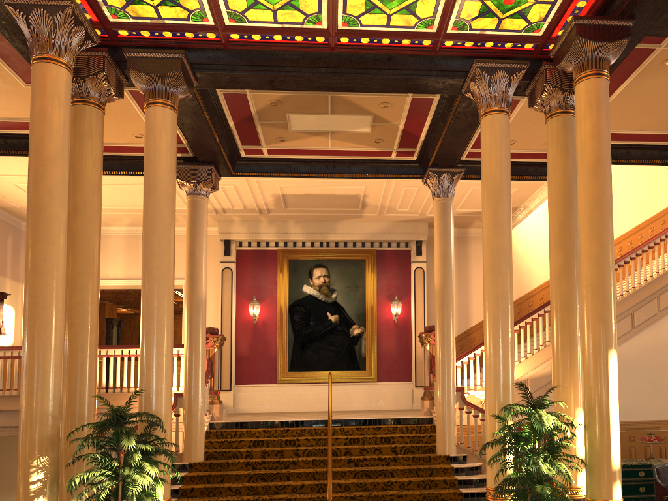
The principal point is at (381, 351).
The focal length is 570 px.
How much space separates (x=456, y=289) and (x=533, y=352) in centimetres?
431

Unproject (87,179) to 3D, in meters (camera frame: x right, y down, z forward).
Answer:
(-3.28, -1.91, 6.32)

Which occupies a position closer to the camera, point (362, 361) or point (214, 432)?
point (214, 432)

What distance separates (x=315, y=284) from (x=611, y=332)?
974 centimetres

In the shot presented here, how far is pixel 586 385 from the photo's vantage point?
5914 mm

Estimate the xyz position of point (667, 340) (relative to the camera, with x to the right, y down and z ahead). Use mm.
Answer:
(5889, -232, 11562)

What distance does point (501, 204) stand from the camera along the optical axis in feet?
21.9

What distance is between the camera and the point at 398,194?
12441 mm

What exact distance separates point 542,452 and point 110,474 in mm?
4273

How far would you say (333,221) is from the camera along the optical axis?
14330mm

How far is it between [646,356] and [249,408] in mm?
9153

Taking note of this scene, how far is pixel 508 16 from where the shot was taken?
248 inches

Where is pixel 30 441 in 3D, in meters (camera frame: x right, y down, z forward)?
(-3.23, 0.84, 5.29)

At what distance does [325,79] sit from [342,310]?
7939 millimetres

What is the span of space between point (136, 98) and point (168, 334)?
12.7 ft

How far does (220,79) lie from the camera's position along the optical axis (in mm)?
6940

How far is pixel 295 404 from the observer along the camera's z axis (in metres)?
14.3

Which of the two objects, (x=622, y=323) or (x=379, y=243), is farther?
(x=379, y=243)

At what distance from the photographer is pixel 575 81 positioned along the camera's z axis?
616 centimetres

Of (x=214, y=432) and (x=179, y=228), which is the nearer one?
(x=214, y=432)

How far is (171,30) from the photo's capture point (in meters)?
6.35

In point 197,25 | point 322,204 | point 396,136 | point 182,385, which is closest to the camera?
point 197,25

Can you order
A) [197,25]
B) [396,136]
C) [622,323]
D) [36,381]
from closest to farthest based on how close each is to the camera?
[36,381] → [197,25] → [396,136] → [622,323]
